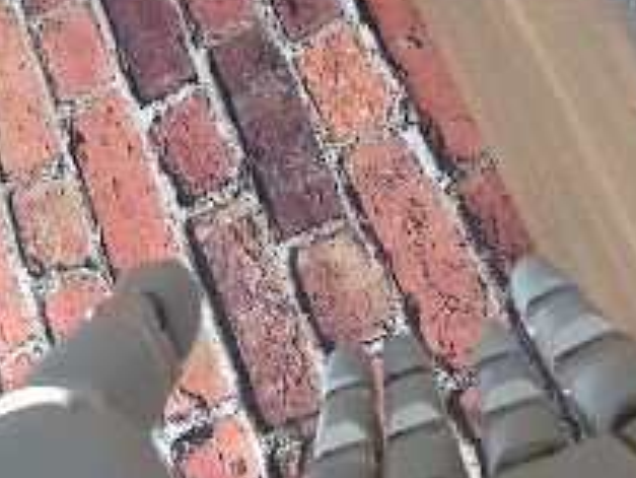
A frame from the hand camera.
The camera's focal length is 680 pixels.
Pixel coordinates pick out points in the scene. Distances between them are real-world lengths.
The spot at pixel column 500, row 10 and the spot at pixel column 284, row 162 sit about 8.7 inches from each other.
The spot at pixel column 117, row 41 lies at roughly 25.1 inches from the camera.
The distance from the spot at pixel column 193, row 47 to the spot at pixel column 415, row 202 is 9.5 inches.
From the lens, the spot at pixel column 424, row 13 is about 21.9 inches away.
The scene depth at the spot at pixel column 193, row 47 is 24.4 inches.
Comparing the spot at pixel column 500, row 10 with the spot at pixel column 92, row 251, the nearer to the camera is the spot at pixel column 500, row 10.
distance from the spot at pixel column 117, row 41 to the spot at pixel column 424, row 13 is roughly 11.0 inches
